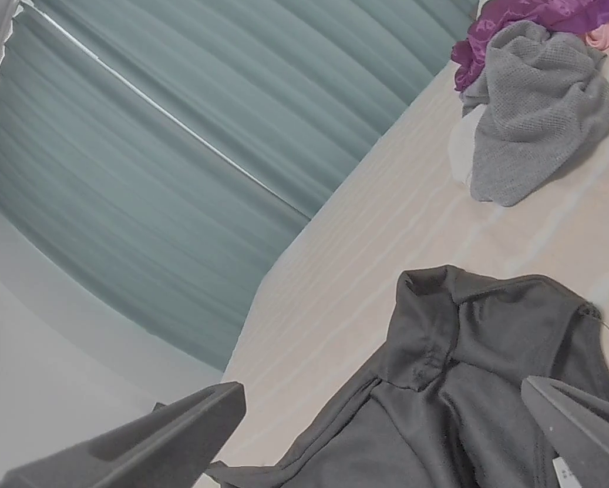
Question: Which lies at the greater depth: the point at (507, 395) or the point at (152, 316)?
A. the point at (507, 395) B. the point at (152, 316)
Answer: B.

Question: What is the direct line distance between the point at (152, 316) and the point at (489, 368)?
A. 11.32 m B. 2.50 m C. 1.18 m D. 5.32 m
Answer: B.

Question: Range to the point at (482, 318)?
A. 0.35 m B. 0.20 m
Answer: B.

Question: How far from the camera would you say the point at (219, 143) is?
A. 1.56 m B. 3.44 m C. 7.55 m
Answer: A.

Question: which of the point at (489, 368) and the point at (185, 69) does the camera see from farther away
A. the point at (489, 368) B. the point at (185, 69)
Answer: B.

Question: In this picture, how far from the camera is the point at (246, 133)?
A. 9.09 m B. 1.52 m C. 2.76 m D. 5.01 m
Answer: B.

Question: How far is the point at (219, 143) from the point at (246, 133)?
A. 0.16 m B. 0.25 m
Answer: A.

Question: How far is it from the point at (507, 395) over to the point at (482, 318)?
A. 0.07 m B. 0.04 m
Answer: A.

